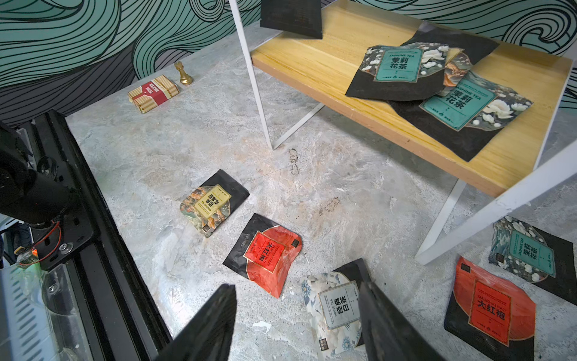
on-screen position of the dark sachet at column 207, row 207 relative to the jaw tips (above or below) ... above
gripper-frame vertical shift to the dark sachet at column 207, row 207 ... 0.09 m down
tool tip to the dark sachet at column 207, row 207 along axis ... 0.20 m
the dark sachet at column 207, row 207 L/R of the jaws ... left
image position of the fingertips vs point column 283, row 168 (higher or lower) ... lower
